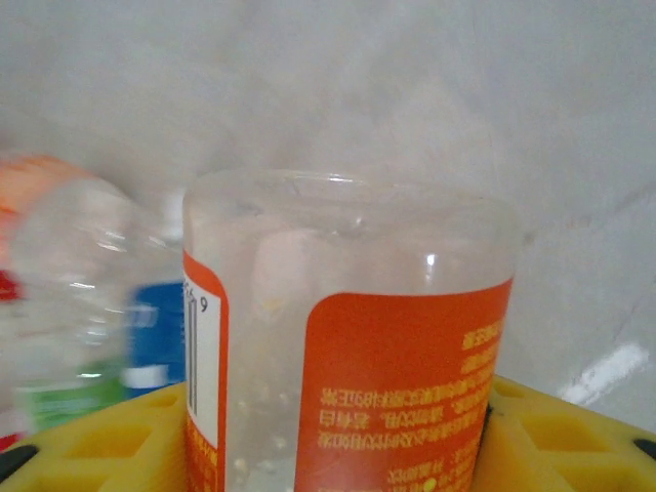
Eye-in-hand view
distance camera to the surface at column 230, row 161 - 20.6 cm
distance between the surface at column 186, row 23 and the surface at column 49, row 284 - 14.8 cm
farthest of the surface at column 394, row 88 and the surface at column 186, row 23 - the surface at column 186, row 23
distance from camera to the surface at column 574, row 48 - 16.0 cm
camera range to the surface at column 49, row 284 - 18.0 cm
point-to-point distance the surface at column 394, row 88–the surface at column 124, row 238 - 13.9 cm
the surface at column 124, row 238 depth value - 18.1 cm
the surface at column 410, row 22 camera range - 17.8 cm
